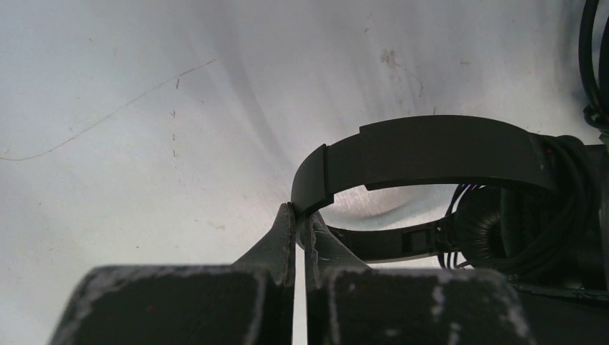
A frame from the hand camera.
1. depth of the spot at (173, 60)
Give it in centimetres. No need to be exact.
The depth is 19cm.
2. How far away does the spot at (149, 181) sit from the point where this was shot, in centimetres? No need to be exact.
That's 21cm.
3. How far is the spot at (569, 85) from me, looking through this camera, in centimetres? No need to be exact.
23cm.
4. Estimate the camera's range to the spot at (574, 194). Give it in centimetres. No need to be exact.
The camera is 12cm from the spot at (574, 194).
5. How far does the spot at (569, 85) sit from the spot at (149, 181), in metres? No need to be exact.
They're about 0.32m apart.
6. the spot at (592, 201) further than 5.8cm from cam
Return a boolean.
True
